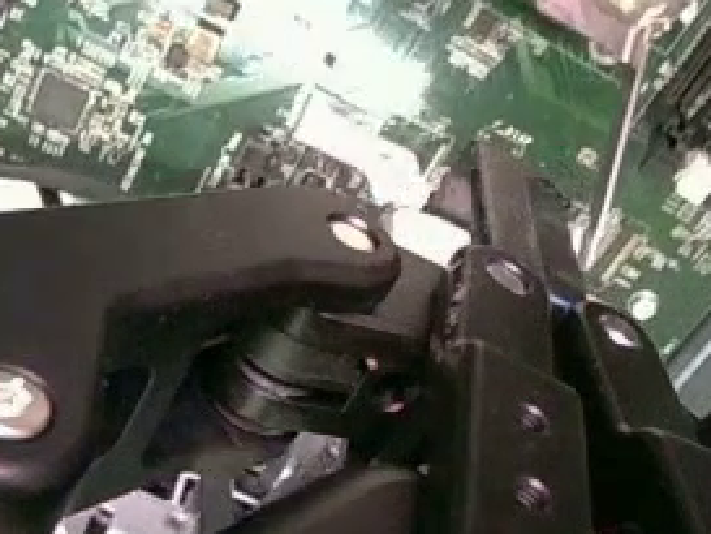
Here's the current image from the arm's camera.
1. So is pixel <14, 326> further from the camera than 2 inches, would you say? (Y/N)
Y
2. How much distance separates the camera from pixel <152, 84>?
9.5 inches
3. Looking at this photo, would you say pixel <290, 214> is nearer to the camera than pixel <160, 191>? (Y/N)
Y
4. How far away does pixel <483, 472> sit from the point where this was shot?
3.2 inches
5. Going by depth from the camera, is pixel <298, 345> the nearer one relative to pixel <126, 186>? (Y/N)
Y
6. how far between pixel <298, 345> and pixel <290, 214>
0.6 inches
